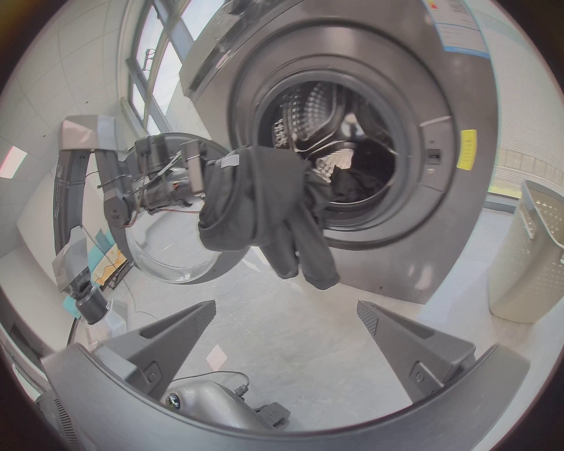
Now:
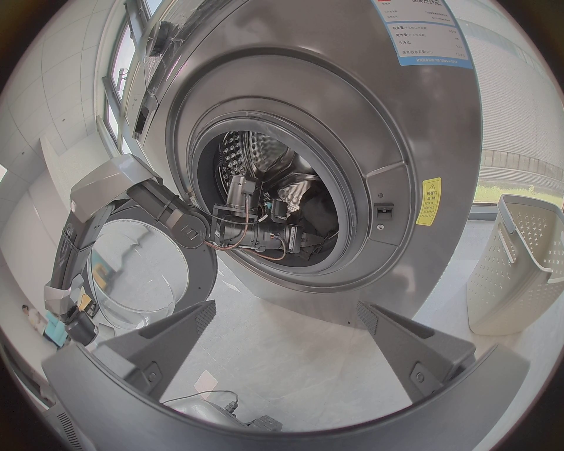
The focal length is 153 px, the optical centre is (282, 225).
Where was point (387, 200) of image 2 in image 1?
[436, 146]
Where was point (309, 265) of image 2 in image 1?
[355, 218]
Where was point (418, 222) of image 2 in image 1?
[459, 166]
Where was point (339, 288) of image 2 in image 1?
[382, 243]
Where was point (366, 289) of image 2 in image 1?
[409, 241]
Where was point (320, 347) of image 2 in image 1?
[350, 313]
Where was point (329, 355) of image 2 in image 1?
[358, 322]
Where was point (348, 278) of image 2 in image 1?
[394, 229]
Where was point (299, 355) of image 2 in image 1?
[329, 320]
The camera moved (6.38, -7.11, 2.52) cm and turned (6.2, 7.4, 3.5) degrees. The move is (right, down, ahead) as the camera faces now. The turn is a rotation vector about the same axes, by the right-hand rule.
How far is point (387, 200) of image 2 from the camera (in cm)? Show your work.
Match in image 1: (436, 146)
Lens distortion: too large to triangulate
Depth by eye: about 13.8 cm
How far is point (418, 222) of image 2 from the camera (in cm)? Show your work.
Match in image 1: (459, 166)
Lens distortion: too large to triangulate
Depth by eye: about 12.8 cm
